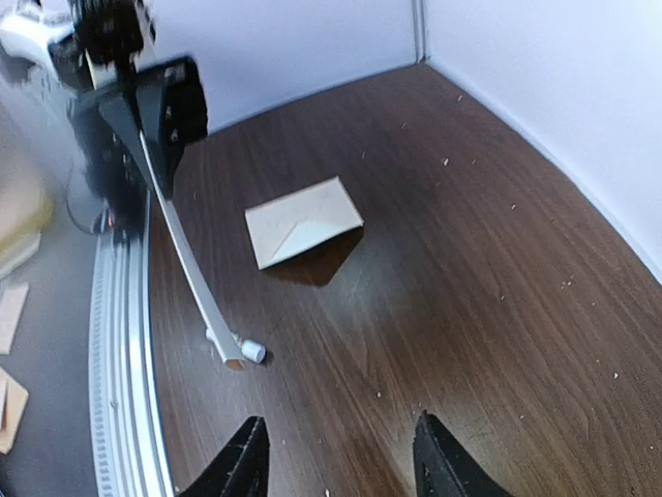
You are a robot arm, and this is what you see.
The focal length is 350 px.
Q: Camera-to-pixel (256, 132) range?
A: 27.7 inches
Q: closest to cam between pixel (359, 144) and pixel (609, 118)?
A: pixel (609, 118)
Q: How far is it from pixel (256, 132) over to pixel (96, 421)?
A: 24.2 inches
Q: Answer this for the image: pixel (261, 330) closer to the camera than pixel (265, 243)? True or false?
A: true
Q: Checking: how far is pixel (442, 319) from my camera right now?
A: 15.8 inches
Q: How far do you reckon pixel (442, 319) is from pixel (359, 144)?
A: 14.0 inches
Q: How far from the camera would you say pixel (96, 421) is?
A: 14.8 inches
